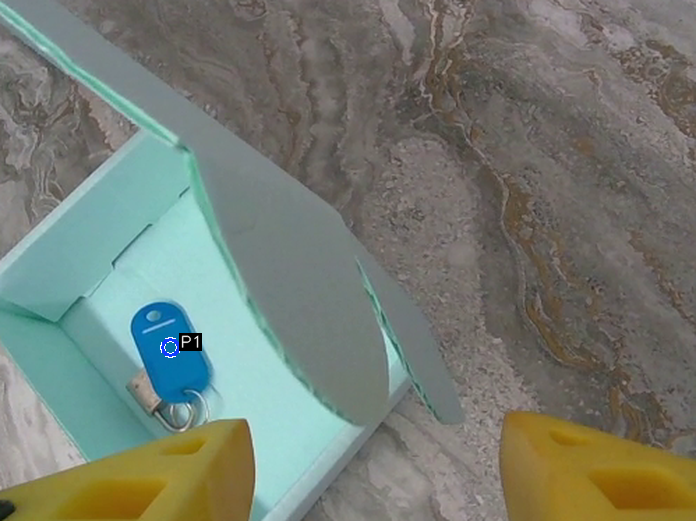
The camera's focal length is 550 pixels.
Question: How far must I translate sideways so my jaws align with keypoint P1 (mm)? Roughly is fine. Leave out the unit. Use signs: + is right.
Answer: -86

